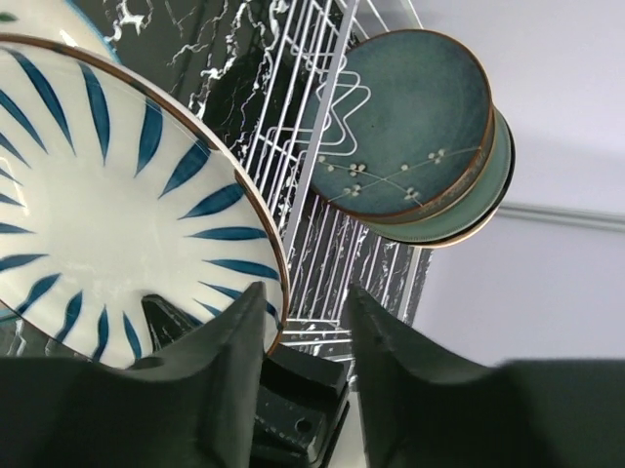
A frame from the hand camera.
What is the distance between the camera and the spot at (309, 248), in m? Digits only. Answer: 0.536
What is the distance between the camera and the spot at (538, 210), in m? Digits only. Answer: 0.902
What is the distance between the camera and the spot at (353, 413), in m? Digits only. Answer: 0.240
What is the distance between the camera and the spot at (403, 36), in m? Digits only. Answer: 0.408
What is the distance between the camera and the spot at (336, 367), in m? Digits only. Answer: 0.235
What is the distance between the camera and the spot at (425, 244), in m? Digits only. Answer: 0.484
